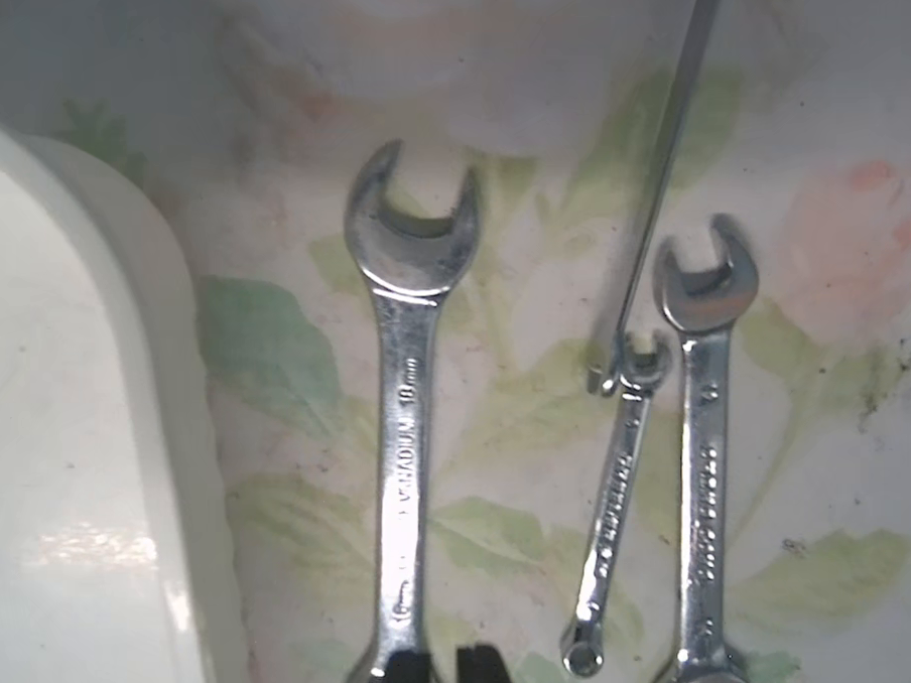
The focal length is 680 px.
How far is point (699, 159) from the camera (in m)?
0.18
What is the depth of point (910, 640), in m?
0.21
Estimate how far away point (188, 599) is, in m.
0.13
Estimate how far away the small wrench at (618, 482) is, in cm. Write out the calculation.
Actual size ≈ 9.7 cm
Edge pixels: (575, 675), (647, 353)
Size in the image = √((647 − 575)² + (675 − 353)²) = 330 px
Depth = focal length × actual size / size in the image = 680 × 9.7 / 330 = 20.0 cm
